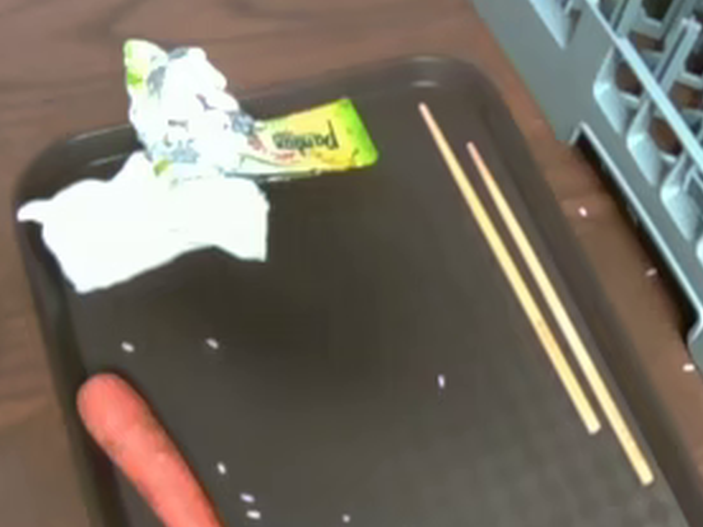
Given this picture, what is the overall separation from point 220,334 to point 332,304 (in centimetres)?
6.4

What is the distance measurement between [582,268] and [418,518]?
7.11 inches

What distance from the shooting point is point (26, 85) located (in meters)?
0.554

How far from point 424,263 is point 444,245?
0.058 feet

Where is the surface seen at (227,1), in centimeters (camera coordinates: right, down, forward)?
(-8.1, -17.7, 59.2)

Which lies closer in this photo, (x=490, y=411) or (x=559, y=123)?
(x=490, y=411)

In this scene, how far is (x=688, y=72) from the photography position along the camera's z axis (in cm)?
57.0

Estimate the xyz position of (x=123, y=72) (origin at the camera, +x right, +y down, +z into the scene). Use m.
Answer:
(-0.141, -0.120, 0.561)

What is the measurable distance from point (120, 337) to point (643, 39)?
407 millimetres

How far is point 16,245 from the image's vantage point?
1.644 feet

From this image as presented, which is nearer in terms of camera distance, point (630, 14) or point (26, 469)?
point (26, 469)

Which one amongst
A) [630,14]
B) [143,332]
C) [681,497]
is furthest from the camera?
[630,14]

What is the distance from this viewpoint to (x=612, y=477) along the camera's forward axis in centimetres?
43.5

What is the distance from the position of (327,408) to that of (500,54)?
0.925 ft

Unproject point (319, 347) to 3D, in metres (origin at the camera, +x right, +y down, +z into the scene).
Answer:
(-0.016, 0.047, 0.470)

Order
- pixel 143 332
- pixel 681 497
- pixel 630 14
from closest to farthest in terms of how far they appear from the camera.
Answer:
pixel 681 497, pixel 143 332, pixel 630 14

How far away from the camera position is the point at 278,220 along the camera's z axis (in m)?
0.507

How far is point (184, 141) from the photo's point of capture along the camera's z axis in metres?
0.511

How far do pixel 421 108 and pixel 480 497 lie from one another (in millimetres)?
256

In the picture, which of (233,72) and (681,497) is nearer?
(681,497)

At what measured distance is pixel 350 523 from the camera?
1.393 feet

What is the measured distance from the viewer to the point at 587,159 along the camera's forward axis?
1.768ft

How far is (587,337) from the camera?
0.474 m
